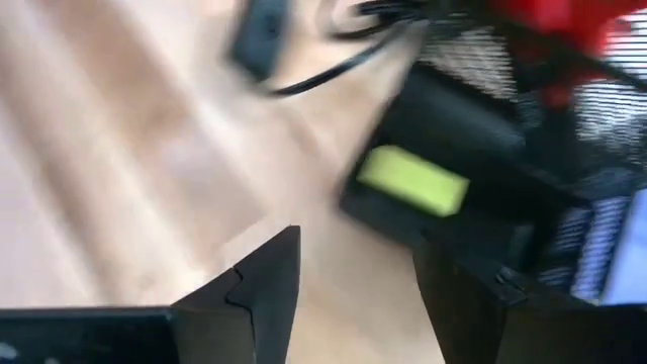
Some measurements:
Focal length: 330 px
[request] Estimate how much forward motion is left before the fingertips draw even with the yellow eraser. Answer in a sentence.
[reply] Looking down the gripper's axis, the fingertips are behind the yellow eraser by 6.3 centimetres.
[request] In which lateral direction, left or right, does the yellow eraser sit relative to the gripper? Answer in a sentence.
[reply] The yellow eraser lies to the gripper's right.
